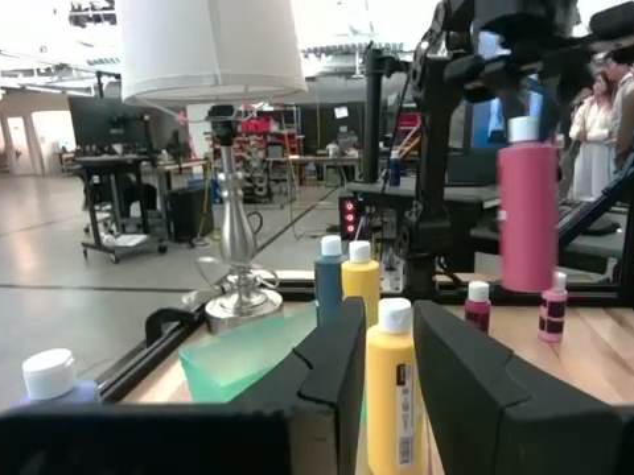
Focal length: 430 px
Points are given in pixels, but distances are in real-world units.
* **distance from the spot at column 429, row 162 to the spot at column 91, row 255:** 149.3 in
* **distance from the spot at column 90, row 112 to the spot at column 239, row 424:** 162.0 in
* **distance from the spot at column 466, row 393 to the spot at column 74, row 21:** 247.3 in
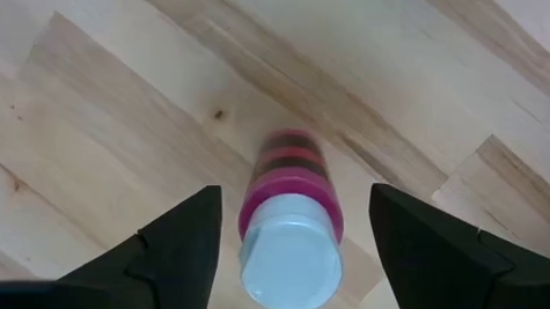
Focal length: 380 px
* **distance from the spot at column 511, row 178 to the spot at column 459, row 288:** 5.9 in
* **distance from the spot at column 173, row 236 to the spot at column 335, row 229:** 2.0 in
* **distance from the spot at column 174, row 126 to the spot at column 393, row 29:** 4.6 in
